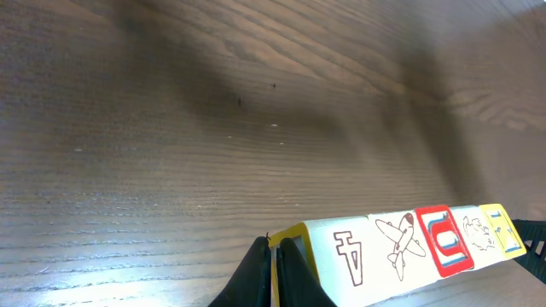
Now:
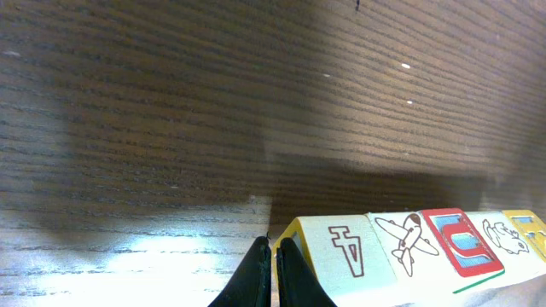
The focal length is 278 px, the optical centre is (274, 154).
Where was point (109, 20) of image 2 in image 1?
[118, 129]
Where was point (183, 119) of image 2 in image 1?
[156, 169]
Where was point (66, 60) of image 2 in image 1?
[99, 150]
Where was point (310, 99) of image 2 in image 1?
[222, 150]
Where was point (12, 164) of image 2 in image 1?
[75, 201]
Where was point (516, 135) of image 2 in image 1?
[361, 152]
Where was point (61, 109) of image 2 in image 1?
[97, 172]
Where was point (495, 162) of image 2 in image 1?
[351, 170]
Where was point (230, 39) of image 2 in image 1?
[175, 128]
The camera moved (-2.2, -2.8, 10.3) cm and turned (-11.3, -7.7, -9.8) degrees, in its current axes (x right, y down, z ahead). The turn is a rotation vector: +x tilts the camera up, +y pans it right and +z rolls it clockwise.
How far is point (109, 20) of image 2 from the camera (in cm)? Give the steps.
Same point in image 1: (118, 129)
Lens distortion: small
With the camera's turn undone = (118, 129) rotated by (11.3, 7.7, 9.8) degrees = (169, 52)
Shift in x = 169 - 109 = 60 px
Pixels from centre = 169 - 274 = -105 px
Depth = (focal length × move right - pixels from centre × move ahead) / shift = (278 × (-2.2) - (-105) × 10.3) / 60 = (-611.6 - (-1081.5)) / 60 = 469.9 / 60 = 7.8 cm
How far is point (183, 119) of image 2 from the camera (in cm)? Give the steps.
Same point in image 1: (156, 169)
Lens distortion: small
With the camera's turn undone = (156, 169) rotated by (11.3, 7.7, 9.8) degrees = (200, 98)
Shift in y = 98 - 119 = -21 px
Pixels from centre = 98 - 154 = -56 px
Depth = (focal length × move down - pixels from centre × move ahead) / shift = (278 × (-2.8) - (-56) × 10.3) / (-21) = (-778.4 - (-576.8)) / (-21) = -201.6 / (-21) = 9.6 cm
